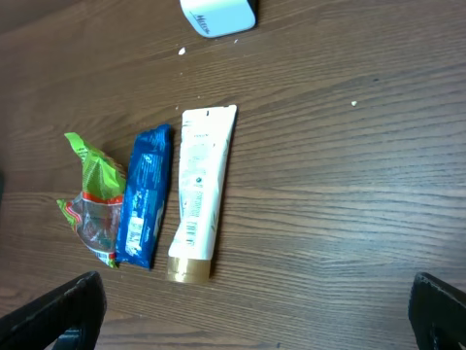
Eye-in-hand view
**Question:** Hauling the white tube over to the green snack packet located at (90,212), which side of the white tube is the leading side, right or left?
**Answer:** left

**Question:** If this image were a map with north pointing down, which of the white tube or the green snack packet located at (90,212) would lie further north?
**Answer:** the green snack packet

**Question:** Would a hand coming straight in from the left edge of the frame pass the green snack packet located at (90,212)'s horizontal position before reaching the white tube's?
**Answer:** yes

